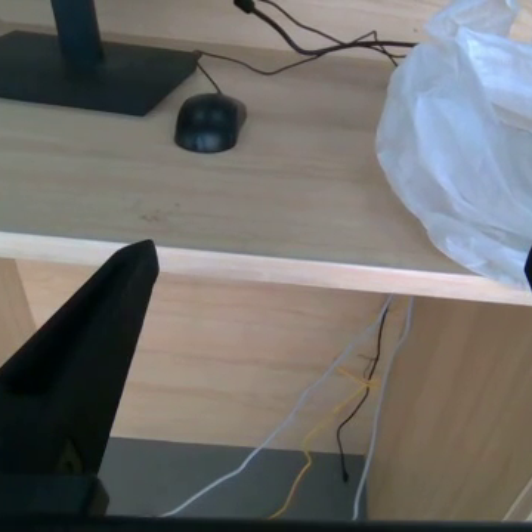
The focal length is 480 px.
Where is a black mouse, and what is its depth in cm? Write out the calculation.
Pixel: (213, 113)
Edge pixels: (178, 113), (239, 133)
Span in pixels = √((239 - 178)² + (133 - 113)²) = 64 px
Actual span ≈ 5.2 cm
Depth = focal length × actual span / span in pixels = 480 × 5.2 / 64 = 39.0 cm
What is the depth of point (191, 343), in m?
1.011
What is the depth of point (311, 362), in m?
1.029
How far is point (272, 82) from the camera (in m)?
0.571
